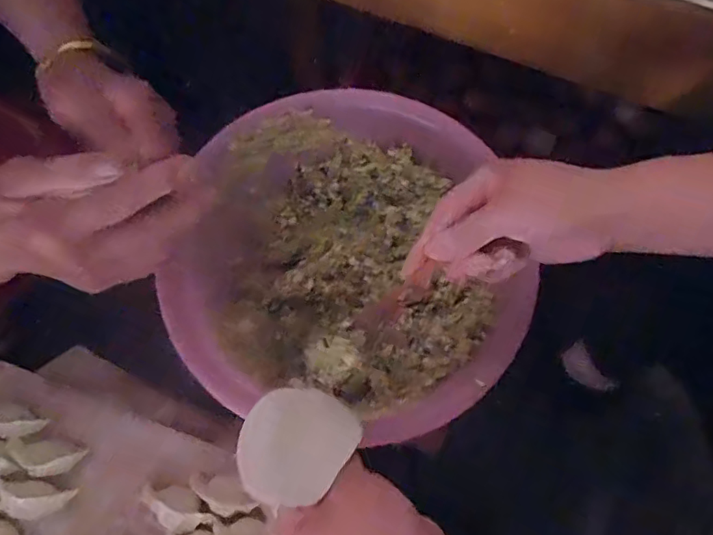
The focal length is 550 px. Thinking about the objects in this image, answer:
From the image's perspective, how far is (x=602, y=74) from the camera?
50.8 centimetres

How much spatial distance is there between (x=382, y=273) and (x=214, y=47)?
0.41 m

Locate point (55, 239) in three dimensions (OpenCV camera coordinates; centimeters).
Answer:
(-17.2, -1.6, 31.2)

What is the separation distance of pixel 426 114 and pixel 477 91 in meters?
0.31

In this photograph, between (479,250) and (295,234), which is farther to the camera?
(295,234)

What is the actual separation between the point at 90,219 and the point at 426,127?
29.0cm

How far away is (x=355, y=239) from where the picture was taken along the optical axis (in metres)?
0.50

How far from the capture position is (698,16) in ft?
1.32

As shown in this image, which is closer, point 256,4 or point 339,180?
point 339,180

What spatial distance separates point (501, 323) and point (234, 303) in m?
0.24

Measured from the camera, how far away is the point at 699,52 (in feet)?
1.43

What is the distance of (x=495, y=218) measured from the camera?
13.47 inches

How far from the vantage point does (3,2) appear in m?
0.42

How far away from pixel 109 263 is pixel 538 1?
393 millimetres

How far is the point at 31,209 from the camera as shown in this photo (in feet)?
1.03

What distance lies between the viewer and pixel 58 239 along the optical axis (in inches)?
12.33

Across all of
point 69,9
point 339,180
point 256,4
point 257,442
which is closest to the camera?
point 257,442

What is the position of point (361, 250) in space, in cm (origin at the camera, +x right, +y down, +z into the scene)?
(0.5, -1.6, 50.2)

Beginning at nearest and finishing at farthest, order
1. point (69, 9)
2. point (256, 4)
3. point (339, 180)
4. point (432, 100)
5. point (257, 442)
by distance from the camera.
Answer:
1. point (257, 442)
2. point (69, 9)
3. point (339, 180)
4. point (256, 4)
5. point (432, 100)

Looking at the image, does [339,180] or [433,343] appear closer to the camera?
[433,343]

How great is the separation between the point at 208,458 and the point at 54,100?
27.9cm

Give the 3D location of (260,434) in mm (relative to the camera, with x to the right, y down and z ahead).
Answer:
(-58, 100, 328)

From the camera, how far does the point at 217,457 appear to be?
431mm
